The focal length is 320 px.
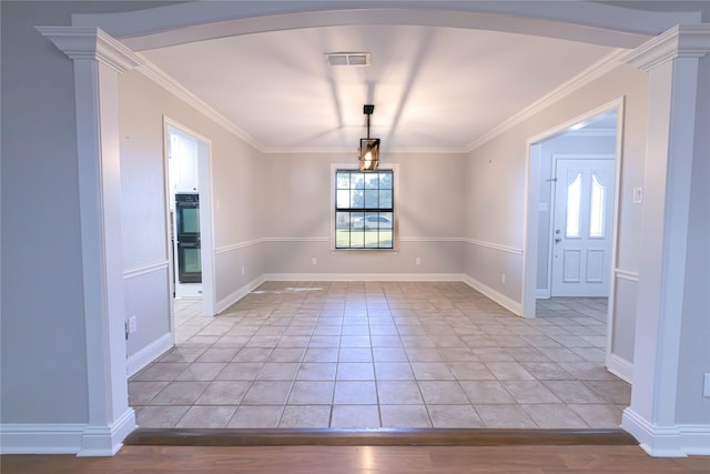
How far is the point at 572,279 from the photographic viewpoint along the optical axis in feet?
16.1

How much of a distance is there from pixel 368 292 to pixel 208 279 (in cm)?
241

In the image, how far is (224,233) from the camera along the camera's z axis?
4.22m

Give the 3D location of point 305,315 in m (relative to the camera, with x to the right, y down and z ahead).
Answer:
(-0.61, 0.97, 3.97)

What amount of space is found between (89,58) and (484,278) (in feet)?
16.8

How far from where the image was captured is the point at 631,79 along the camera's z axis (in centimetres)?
238

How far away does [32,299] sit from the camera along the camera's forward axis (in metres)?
1.62

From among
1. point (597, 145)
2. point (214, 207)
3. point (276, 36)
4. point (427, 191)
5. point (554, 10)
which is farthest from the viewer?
point (427, 191)

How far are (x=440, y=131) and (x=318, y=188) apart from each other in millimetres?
2400

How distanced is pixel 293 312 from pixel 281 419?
219 centimetres

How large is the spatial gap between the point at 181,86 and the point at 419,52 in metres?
2.21

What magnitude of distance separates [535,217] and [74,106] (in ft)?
13.8

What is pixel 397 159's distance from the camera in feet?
19.4

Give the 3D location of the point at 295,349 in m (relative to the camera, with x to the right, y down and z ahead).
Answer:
(-0.55, 1.04, 2.97)

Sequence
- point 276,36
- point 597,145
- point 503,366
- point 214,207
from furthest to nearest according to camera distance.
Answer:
point 597,145 → point 214,207 → point 503,366 → point 276,36

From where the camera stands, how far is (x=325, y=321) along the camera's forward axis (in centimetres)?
376

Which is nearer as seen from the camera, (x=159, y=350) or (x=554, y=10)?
(x=554, y=10)

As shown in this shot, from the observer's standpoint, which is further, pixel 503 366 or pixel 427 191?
pixel 427 191

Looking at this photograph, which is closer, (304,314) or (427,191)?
(304,314)

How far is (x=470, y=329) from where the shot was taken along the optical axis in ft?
11.5

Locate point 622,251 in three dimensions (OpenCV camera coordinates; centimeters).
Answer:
(212, 11, 254)

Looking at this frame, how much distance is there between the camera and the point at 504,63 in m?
2.58

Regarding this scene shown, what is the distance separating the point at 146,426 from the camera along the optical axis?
185 centimetres
